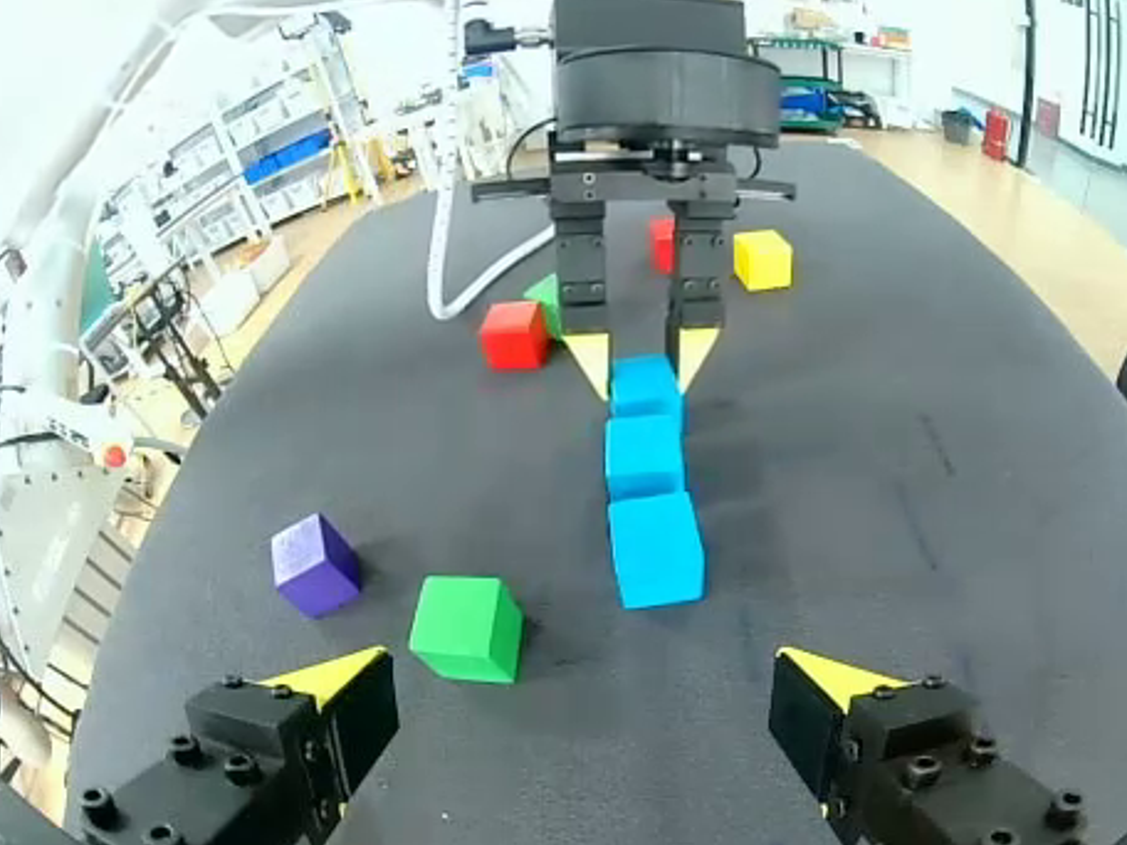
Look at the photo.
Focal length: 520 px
Q1. If a vertical line is drawn on the image halfway between the blue cube located at (661, 559) and the purple cube located at (315, 559), is the blue cube located at (661, 559) to its left or right?
A1. Right

Q2. To grab the blue cube located at (661, 559) from the side while staying clear of the green cube located at (468, 626), approach from its left or right side, camera's view?
A2. Right

Q3. If a cord tied at the lens exactly reached the yellow cube located at (764, 258), would it be too short for the purple cube located at (315, 559)?
A3. No

Q4. To get the yellow cube located at (764, 258) sliding toward the purple cube located at (315, 559), which side of it do I hit, right or left, camera view?
A4. Right

Q5. Which direction, left or right, should a viewer glance to move from the yellow cube located at (764, 258) over to the red cube located at (512, 332) in this picture?
A5. Left

